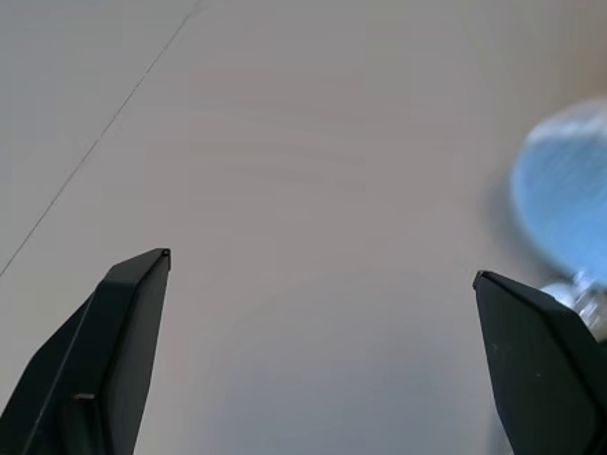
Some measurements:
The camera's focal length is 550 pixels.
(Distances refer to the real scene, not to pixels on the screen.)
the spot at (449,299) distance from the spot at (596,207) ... 75 mm
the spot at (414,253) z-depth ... 254 mm
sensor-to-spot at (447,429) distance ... 205 mm
